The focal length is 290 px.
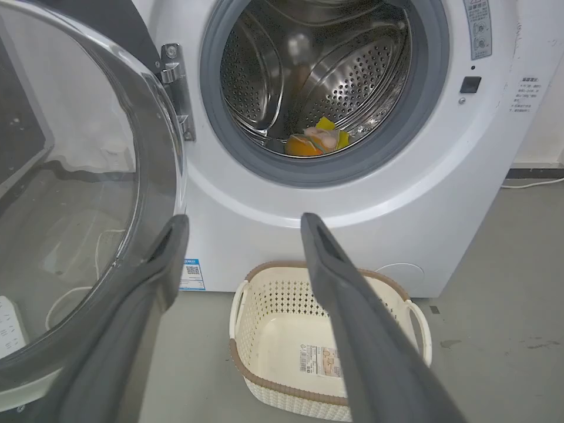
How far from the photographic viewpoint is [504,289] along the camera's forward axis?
29.23 inches

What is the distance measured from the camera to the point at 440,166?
487mm

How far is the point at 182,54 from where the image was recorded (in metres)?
0.379

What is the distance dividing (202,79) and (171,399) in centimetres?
56.8

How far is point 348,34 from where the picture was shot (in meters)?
0.694

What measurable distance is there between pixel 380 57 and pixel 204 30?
50.1 cm

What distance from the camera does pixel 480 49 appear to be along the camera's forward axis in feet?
1.265

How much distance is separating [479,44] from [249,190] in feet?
1.271

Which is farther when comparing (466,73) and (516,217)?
(516,217)

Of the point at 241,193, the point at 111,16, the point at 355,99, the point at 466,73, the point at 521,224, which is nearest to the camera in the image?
the point at 111,16

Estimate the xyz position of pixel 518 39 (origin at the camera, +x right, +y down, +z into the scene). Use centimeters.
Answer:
(29.0, -21.2, 36.1)

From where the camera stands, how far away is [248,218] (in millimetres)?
536

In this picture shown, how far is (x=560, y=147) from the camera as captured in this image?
107.0 cm

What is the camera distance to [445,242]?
0.574 m

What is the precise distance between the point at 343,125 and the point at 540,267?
24.97 inches

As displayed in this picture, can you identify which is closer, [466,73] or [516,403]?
[466,73]

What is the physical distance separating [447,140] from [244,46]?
51.7 cm

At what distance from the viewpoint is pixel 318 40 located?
712 mm

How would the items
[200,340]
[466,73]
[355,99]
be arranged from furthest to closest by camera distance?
[355,99], [200,340], [466,73]

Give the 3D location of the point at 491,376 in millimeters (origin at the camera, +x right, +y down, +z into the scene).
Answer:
(398, 316, 579)

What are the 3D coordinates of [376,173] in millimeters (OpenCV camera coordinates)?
(158, -64, 500)

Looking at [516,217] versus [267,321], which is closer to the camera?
[267,321]

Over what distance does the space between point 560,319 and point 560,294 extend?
0.276 feet
